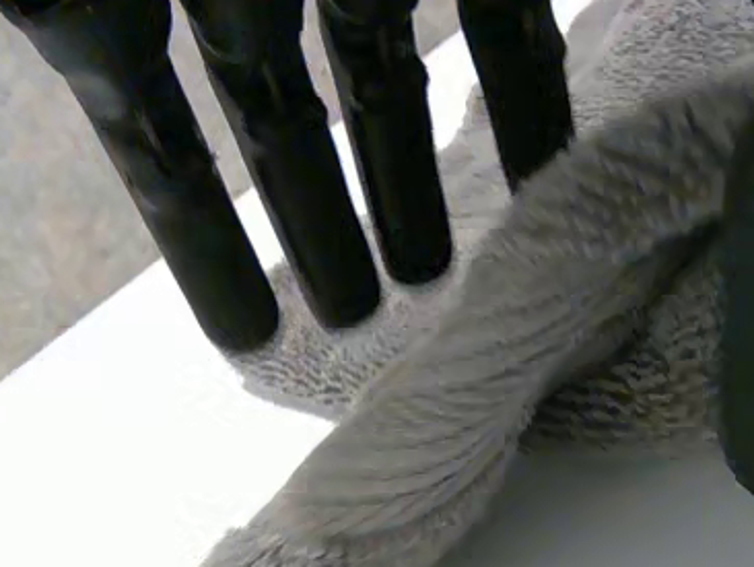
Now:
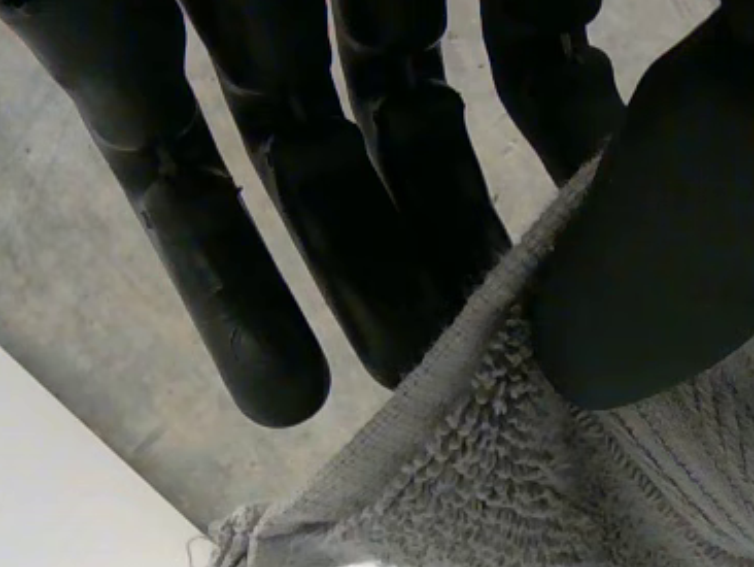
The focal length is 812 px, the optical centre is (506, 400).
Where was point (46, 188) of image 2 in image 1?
out of view
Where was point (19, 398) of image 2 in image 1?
out of view
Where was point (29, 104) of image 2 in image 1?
out of view
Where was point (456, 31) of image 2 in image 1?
out of view
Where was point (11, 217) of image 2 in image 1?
out of view
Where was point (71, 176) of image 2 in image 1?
out of view
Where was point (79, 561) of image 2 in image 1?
out of view
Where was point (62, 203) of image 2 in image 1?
out of view
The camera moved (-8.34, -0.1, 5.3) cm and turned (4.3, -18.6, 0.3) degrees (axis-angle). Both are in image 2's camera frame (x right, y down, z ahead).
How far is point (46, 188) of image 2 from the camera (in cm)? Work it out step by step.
Match in image 1: out of view, so can't triangulate
Depth by eye ≈ 58.6 cm
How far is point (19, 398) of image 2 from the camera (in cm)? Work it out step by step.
Match in image 1: out of view, so can't triangulate
Depth by eye ≈ 58.0 cm
